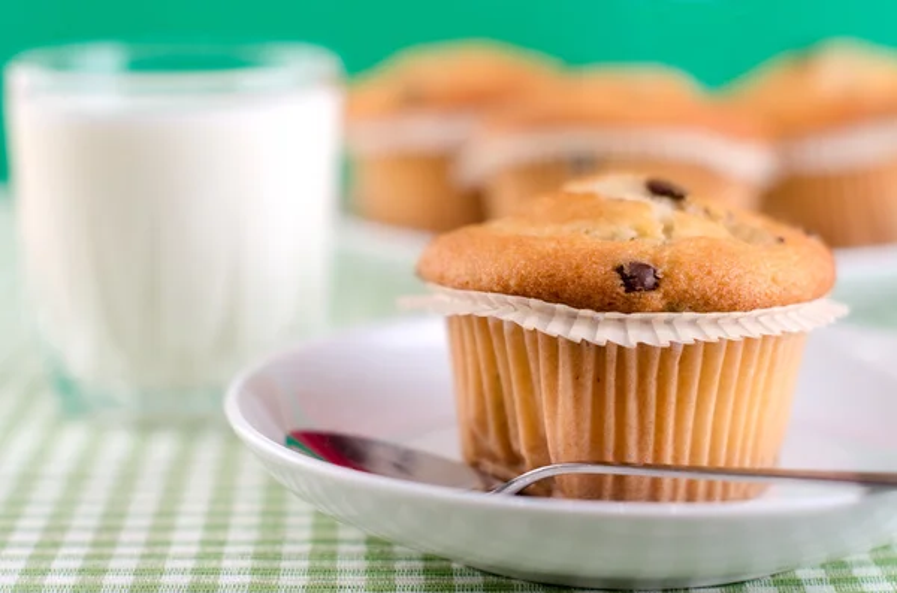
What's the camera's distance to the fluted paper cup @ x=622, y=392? Approximately 0.320 metres.
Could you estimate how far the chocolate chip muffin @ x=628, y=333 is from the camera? That's 0.307 metres.
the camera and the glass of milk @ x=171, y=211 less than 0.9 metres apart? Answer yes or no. Yes.
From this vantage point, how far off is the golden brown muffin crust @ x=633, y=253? Roughly 0.313 metres from the viewpoint.
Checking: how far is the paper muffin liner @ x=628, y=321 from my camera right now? 0.308 metres.
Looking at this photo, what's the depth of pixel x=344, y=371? Depth: 0.370 metres.
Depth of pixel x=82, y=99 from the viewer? Maybe 0.407 metres.
